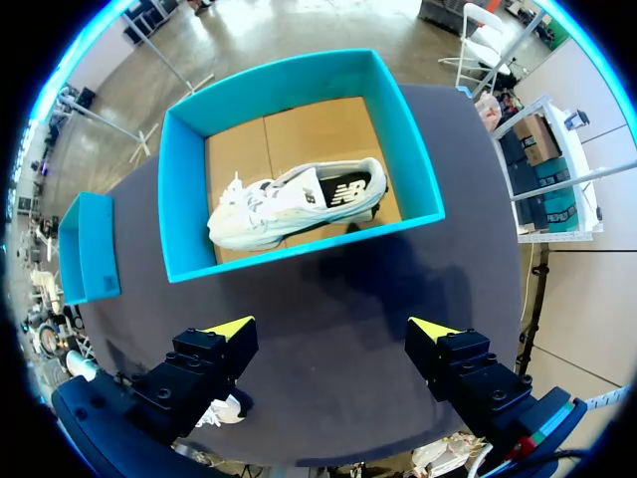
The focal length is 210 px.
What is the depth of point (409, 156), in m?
0.261
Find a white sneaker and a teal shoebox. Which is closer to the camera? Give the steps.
White sneaker: pixel (315, 194), depth: about 25.2 cm
Teal shoebox: pixel (277, 87), depth: about 28.4 cm
Depths: 25.2 < 28.4
Closer: white sneaker
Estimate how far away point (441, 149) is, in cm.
36.4
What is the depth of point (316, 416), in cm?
36.1
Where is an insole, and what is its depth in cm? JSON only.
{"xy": [341, 189], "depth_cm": 31.8}
